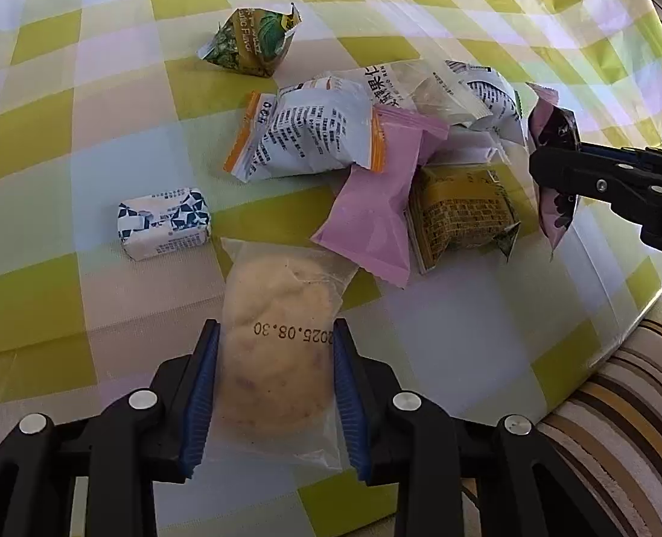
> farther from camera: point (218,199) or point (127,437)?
Point (218,199).
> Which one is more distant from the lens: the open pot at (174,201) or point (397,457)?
Not in this picture.
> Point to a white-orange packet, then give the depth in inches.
(305,134), 5.3 inches
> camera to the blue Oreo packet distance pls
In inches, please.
No blue Oreo packet in view.
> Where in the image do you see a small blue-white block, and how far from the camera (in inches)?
(165,222), 4.9 inches
